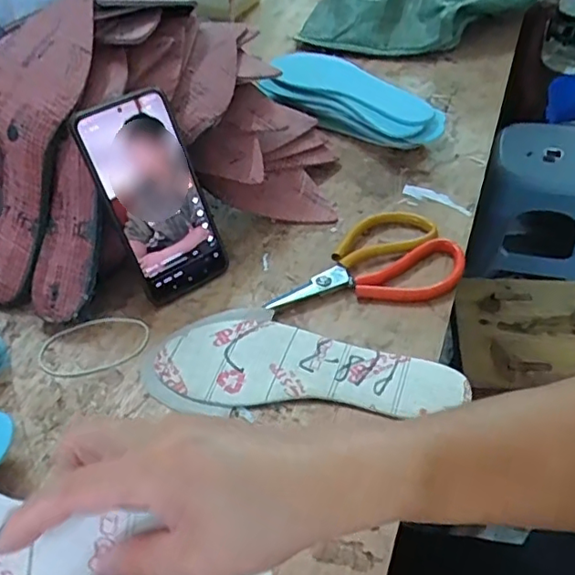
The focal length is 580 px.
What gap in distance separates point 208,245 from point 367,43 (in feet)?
1.48

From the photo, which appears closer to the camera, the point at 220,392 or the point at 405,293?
the point at 220,392

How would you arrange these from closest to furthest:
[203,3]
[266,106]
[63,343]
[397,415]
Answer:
[397,415] < [63,343] < [266,106] < [203,3]

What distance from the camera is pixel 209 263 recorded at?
51.0 cm

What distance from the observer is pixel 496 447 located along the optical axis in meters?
0.29

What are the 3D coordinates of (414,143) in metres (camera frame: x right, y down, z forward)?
(0.133, -0.150, 0.609)

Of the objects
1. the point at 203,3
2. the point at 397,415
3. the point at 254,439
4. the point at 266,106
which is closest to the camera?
the point at 254,439

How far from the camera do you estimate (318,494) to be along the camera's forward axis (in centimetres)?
25.1

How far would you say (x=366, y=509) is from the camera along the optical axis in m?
0.26

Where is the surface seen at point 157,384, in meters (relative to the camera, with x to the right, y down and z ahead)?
(-0.098, 0.073, 0.439)

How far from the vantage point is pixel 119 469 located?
240 millimetres

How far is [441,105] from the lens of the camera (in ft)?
2.35

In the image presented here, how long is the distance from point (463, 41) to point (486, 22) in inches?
1.39

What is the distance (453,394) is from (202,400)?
0.18 metres

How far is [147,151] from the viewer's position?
0.46 m

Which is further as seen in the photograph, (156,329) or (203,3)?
(203,3)

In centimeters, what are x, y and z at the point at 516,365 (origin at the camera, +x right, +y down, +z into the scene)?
(29.4, 10.0, 75.2)

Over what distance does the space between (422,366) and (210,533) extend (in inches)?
9.54

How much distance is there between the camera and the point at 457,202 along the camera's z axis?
1.896 ft

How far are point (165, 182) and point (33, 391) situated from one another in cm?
19.2

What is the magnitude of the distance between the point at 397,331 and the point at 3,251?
1.096 ft

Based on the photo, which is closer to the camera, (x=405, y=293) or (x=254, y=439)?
(x=254, y=439)

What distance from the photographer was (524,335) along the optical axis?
78.4cm
